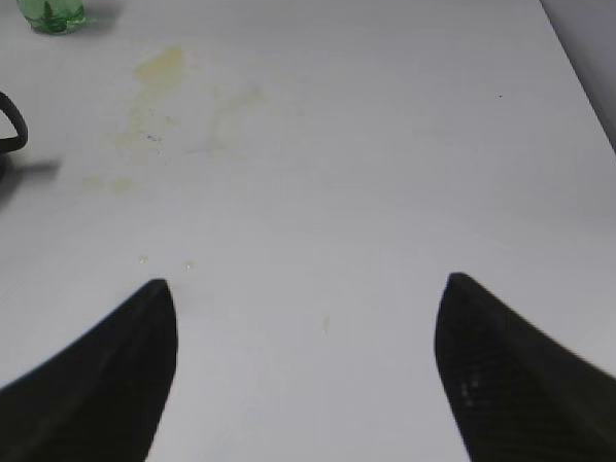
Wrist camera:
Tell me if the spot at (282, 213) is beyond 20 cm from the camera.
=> Yes
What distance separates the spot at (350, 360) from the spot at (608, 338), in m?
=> Roughly 0.172 m
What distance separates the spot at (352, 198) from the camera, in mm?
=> Roughly 401 mm
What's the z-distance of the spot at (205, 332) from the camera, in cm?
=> Roughly 33.3 cm
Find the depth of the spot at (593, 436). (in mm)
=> Roughly 63 mm
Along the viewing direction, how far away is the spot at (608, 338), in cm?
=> Roughly 33.7 cm
